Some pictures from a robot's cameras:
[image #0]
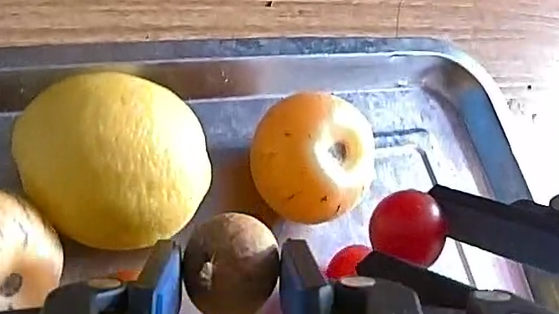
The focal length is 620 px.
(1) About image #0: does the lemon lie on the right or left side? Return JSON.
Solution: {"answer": "left"}
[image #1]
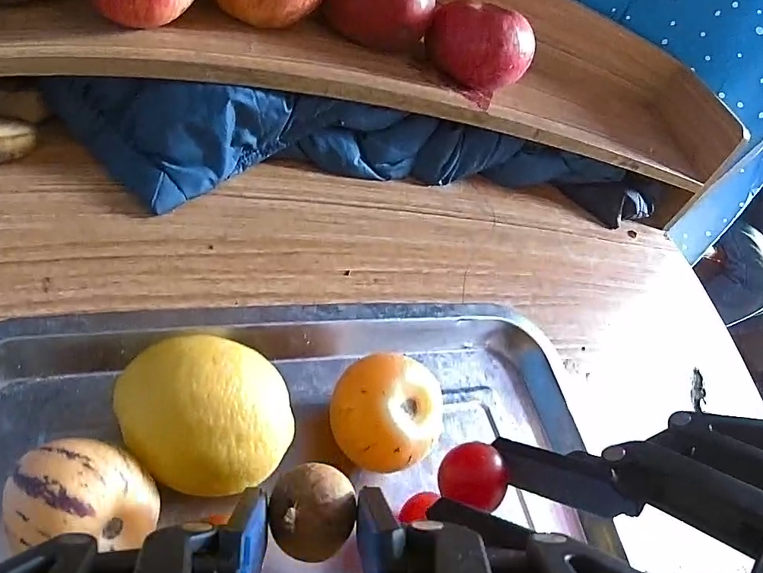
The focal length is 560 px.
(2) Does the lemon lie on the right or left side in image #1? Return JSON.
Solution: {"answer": "left"}
